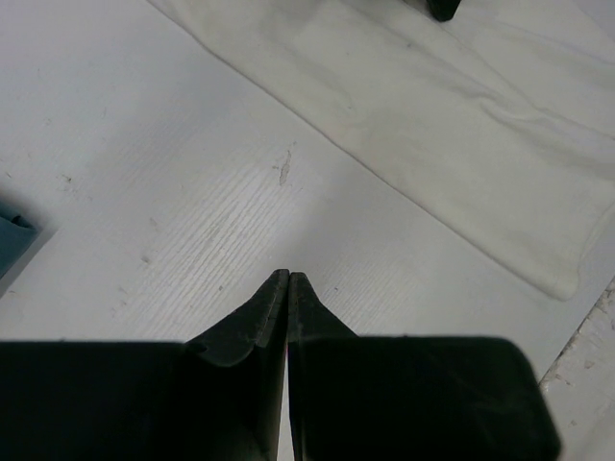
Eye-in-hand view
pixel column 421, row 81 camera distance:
313 mm
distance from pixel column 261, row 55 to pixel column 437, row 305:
253 mm
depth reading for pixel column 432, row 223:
316 mm
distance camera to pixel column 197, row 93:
301 mm
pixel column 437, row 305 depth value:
316 mm
